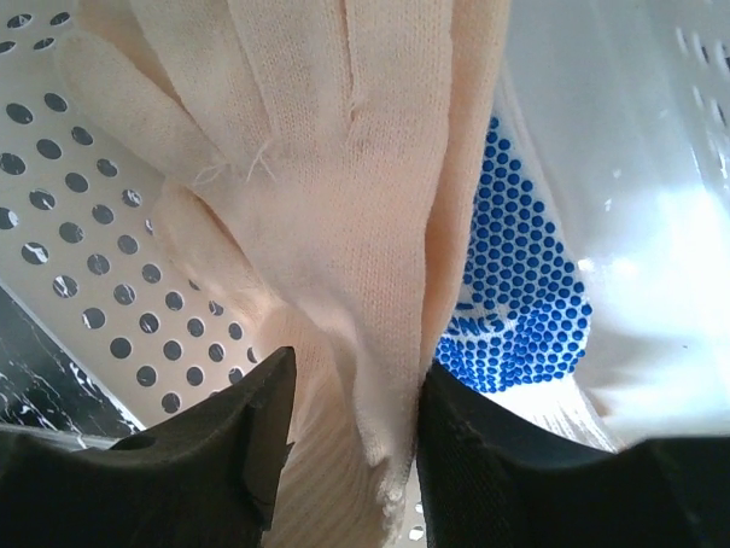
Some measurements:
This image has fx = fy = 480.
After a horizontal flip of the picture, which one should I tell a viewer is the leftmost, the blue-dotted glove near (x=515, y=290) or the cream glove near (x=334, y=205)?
The blue-dotted glove.
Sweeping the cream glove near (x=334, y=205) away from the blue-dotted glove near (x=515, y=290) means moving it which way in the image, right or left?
Left.
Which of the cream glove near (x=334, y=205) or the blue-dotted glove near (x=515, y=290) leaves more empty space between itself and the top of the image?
The blue-dotted glove.
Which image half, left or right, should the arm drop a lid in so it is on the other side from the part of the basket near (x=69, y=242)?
Right.
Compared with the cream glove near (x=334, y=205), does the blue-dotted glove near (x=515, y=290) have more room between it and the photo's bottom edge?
No.
